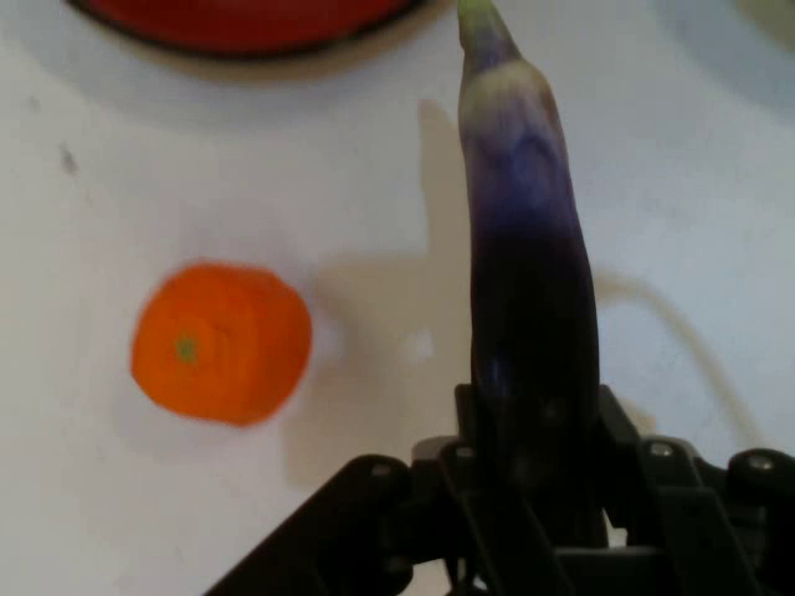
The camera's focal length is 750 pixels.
I want the one farther from the camera, the eggplant or the red plate.
[a] the red plate
[b] the eggplant
[a] the red plate
Does the orange carrot slice measure less than 4 cm from side to side?
[a] Yes
[b] No
[b] No
i need the depth for the orange carrot slice
[a] 97.9 cm
[b] 26.3 cm
[c] 63.1 cm
[d] 40.7 cm
[b] 26.3 cm
